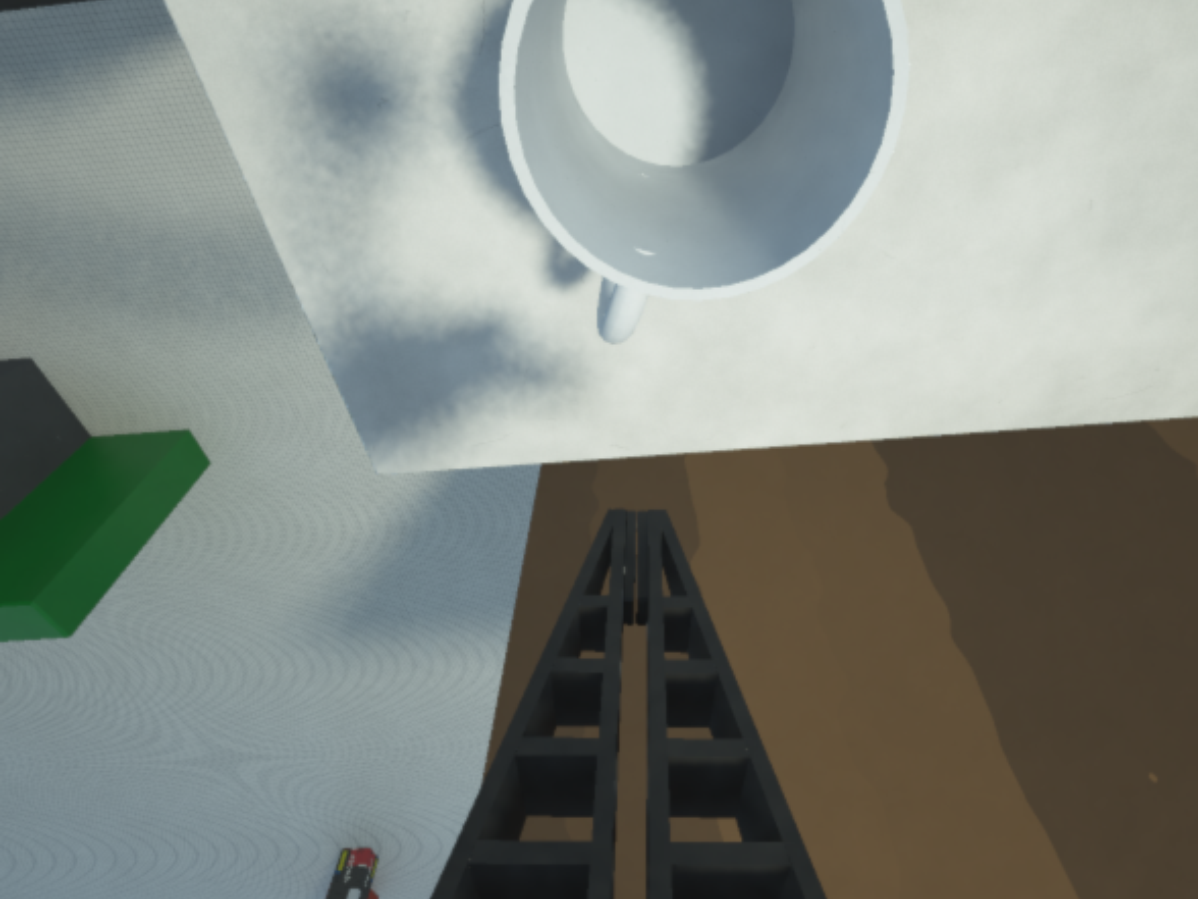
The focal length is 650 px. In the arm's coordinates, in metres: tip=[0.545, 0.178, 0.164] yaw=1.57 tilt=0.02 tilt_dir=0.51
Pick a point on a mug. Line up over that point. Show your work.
Mug: pixel (701, 104)
Spot straight below the gripper: (638, 218)
Gap right in the picture ≈ 0.022 m
Gap up in the picture ≈ 0.042 m
Picture right, in the arm's axes = (cos(yaw), sin(yaw)) = (cos(1.57), sin(1.57)) = (0.001, 1.000)
Picture up, in the arm's axes = (-sin(yaw), cos(yaw)) = (-1.000, 0.001)
Move = gap right × picture right + gap up × picture up = 0.022 × (0.001, 1.000) + 0.042 × (-1.000, 0.001) = (-0.042, 0.022) m
Goal = tip + move = (0.545, 0.178) + (-0.042, 0.022) = (0.503, 0.200) m
Distance to move = √((-0.042)² + 0.022²) = 0.047 m
Lined up before the move (within 0.02 m)? 0.047 ≥ 0.02, so no
